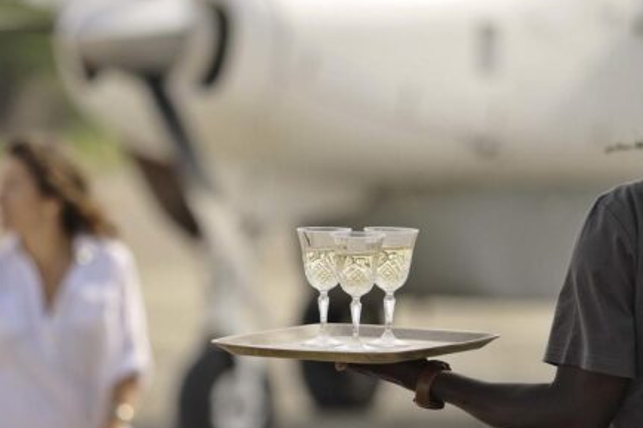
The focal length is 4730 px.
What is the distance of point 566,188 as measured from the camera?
27.6m

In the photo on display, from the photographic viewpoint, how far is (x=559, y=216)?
2760 centimetres

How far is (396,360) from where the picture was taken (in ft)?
23.0

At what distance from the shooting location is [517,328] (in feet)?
178

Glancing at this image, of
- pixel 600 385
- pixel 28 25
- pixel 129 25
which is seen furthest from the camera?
pixel 28 25

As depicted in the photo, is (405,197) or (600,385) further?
(405,197)

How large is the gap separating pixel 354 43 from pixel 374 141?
98 cm

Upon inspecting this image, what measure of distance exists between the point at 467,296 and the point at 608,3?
7.16 feet

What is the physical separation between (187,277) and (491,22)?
47.8 metres

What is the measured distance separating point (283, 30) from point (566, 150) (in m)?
3.08

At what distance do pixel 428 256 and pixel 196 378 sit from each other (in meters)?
3.05

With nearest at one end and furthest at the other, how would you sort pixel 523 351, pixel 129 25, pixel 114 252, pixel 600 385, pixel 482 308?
pixel 600 385
pixel 114 252
pixel 129 25
pixel 523 351
pixel 482 308

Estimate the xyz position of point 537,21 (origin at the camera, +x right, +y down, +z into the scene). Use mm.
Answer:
(1186, -1059, 26068)

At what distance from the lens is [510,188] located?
27.4 m

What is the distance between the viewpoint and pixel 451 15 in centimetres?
2540

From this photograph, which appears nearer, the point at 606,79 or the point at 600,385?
the point at 600,385

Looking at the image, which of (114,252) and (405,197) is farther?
(405,197)

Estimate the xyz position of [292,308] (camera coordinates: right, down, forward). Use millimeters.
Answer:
(-308, 1011, 50461)

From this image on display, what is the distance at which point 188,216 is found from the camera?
29.1 meters

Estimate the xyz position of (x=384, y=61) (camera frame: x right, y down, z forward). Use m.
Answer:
(0.33, -0.81, 25.07)

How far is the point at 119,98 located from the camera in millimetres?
25763

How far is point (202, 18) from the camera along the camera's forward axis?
2473 cm

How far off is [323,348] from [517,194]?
2052cm
